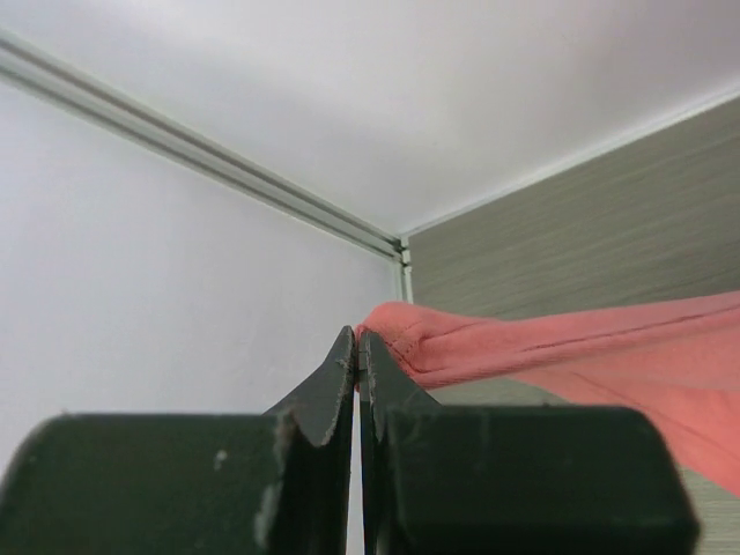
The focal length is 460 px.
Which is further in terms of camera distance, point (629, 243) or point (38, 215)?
point (629, 243)

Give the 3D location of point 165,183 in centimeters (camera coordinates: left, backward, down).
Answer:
(22.1, -48.5, -10.4)

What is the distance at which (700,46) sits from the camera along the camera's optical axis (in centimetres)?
44.5

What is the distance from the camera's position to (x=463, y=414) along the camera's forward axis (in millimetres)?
34

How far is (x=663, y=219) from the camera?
50.1 centimetres

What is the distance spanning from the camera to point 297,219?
630 millimetres

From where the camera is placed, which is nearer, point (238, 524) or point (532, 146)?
point (238, 524)

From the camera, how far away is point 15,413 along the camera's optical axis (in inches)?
13.23

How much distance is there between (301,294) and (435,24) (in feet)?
1.138

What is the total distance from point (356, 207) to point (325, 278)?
12.1cm

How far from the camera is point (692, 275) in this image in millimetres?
469

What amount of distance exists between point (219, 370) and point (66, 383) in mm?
142

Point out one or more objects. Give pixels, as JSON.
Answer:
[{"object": "fabric", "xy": [578, 348]}]

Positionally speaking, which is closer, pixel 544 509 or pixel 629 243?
pixel 544 509

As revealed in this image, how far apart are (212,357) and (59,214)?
193 mm

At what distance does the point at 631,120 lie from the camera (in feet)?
1.759

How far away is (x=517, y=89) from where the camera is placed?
1.588 ft

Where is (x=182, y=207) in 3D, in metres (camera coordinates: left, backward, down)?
(0.207, -0.494, -0.079)
